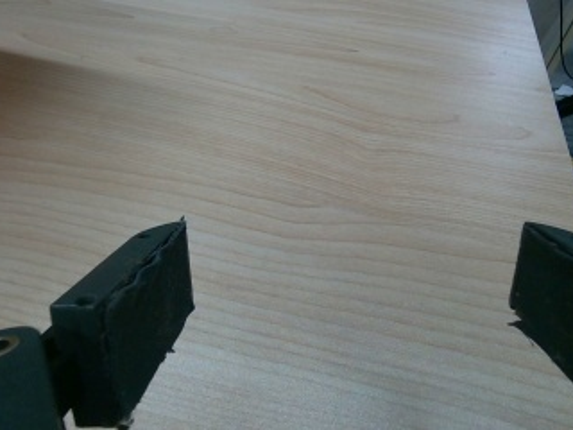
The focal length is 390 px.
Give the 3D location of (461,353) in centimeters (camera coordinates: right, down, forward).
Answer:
(6.6, 5.2, 14.1)

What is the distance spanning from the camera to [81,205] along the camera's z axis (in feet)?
0.61

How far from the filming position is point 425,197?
0.19 metres

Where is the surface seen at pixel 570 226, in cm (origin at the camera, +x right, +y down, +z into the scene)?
(14.0, 0.6, 18.1)

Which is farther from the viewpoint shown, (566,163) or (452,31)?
(452,31)

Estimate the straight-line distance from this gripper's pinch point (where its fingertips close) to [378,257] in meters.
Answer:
0.06

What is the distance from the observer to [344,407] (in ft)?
0.42

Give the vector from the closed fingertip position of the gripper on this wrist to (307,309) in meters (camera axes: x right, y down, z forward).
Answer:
(-0.009, 0.028, 0.041)

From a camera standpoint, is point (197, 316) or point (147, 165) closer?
point (197, 316)

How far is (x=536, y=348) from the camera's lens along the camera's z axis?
0.14 m

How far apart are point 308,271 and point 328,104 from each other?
0.394ft

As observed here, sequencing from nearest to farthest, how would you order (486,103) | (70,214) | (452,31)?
(70,214)
(486,103)
(452,31)

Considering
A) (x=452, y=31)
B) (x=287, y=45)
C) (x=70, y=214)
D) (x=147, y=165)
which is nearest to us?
(x=70, y=214)

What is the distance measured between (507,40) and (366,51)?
12.4 centimetres

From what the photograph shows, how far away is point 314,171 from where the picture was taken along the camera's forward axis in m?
0.20

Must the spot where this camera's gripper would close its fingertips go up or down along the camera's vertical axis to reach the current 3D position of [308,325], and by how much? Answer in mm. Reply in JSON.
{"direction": "down", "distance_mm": 34}

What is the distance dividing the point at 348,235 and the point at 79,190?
0.13 metres

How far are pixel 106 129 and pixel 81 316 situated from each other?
0.18 metres

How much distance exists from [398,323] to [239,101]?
16.1cm

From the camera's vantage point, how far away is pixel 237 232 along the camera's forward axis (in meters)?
0.18

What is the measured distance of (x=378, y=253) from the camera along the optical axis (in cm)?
16.9

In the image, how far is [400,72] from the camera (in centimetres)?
26.6

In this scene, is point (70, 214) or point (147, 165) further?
point (147, 165)

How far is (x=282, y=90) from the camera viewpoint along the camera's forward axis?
0.814ft

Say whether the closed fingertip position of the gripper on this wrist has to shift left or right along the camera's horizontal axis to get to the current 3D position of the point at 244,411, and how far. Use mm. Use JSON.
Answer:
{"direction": "left", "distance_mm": 31}

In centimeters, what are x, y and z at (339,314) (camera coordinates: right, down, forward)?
(2.1, 3.9, 15.1)
